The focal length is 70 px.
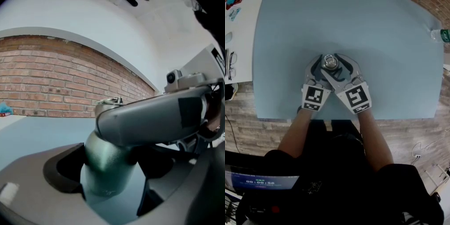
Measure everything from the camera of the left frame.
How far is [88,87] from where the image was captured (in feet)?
1.842

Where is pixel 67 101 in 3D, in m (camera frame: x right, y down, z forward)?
(-0.359, -0.082, 0.467)

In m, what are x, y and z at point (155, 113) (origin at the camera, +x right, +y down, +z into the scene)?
(0.023, 0.000, 0.033)

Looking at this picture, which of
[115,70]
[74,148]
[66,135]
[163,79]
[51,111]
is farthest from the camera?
[163,79]

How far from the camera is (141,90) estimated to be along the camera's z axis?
1.095 metres

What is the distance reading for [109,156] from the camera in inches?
3.07

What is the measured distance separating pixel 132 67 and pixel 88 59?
52.9 cm

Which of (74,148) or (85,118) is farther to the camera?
(85,118)

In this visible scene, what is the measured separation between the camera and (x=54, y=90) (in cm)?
39.6

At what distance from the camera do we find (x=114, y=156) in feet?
0.257

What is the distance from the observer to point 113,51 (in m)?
0.506

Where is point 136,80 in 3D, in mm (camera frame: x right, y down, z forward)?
(377, -510, 972)

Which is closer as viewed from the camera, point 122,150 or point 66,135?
point 122,150

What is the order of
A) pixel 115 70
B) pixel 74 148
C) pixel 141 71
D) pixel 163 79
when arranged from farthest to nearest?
1. pixel 163 79
2. pixel 141 71
3. pixel 115 70
4. pixel 74 148

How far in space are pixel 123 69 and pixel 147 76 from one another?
445mm

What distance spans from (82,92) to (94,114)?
9.36 inches

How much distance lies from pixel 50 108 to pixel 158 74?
197.3 centimetres

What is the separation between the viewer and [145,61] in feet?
2.827

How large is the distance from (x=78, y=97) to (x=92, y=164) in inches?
21.41

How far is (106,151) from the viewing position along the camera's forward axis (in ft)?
0.260

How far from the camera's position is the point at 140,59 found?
30.80 inches

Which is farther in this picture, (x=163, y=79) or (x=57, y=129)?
(x=163, y=79)

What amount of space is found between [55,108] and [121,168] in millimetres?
570
